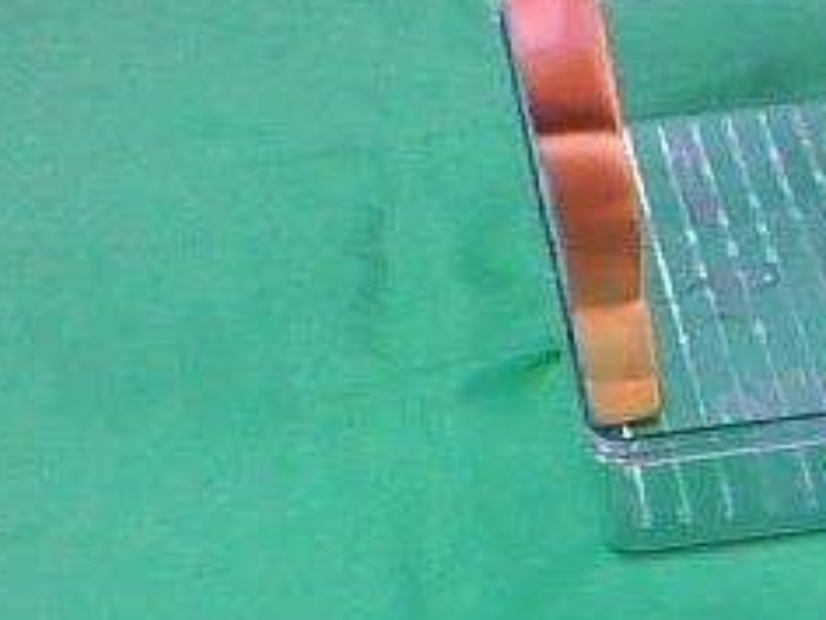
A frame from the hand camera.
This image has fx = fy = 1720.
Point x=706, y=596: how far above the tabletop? 0.0cm
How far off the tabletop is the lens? 35.5cm
